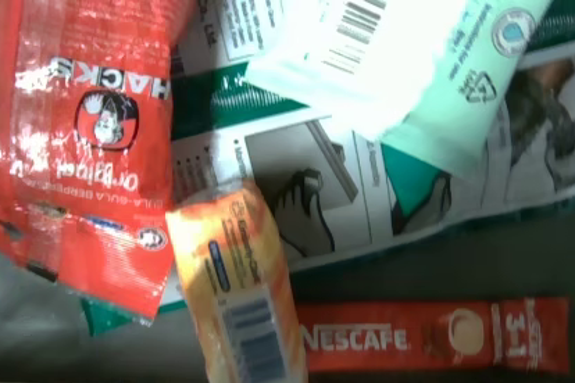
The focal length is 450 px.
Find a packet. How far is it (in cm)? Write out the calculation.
Position in the image: (224, 235)
Endpoints: (196, 327), (292, 299)
Size in the image = √((292 - 196)² + (327 - 299)²) = 100 px
Physical size ≈ 2.6 cm
Depth = focal length × physical size / size in the image = 450 × 2.6 / 100 = 11.7 cm
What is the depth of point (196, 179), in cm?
15.2
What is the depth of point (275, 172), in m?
0.15
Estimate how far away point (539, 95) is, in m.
0.15
